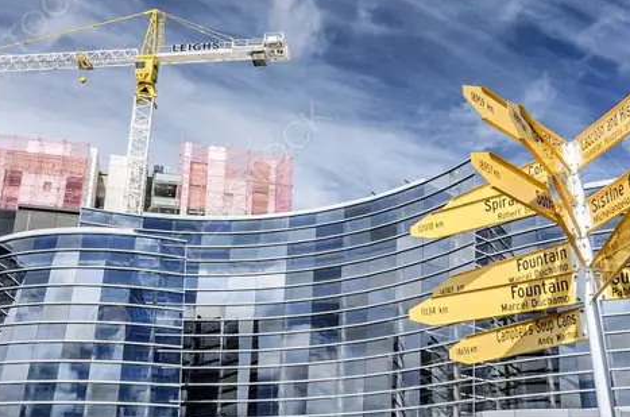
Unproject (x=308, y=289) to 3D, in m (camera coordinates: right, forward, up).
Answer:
(-0.39, 40.04, -5.10)

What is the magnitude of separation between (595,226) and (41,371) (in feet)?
104

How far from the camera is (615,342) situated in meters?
31.5

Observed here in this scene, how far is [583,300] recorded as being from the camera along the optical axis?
6.46 m

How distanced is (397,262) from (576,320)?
3034 centimetres

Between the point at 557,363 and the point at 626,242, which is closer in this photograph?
the point at 626,242

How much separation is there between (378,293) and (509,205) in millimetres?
30131

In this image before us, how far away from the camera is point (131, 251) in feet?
120

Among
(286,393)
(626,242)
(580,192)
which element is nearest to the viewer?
(626,242)

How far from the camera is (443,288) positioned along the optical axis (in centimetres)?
750

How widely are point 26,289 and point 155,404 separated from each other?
9734mm

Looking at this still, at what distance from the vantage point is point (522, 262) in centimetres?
698

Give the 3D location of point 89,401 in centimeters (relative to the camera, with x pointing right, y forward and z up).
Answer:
(-1105, 3181, -956)

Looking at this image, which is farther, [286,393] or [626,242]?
[286,393]

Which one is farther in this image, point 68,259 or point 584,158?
point 68,259

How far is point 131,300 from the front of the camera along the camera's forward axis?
3508 cm

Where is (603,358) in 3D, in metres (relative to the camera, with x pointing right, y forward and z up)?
(2.85, 6.30, -1.49)

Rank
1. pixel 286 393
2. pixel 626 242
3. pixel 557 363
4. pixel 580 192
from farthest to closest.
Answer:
pixel 286 393
pixel 557 363
pixel 580 192
pixel 626 242

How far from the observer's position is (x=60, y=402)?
3165 cm

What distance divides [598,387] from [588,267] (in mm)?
1218

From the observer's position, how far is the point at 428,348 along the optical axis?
108ft

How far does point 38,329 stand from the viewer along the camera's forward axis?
111 ft

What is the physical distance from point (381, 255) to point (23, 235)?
20.2 metres
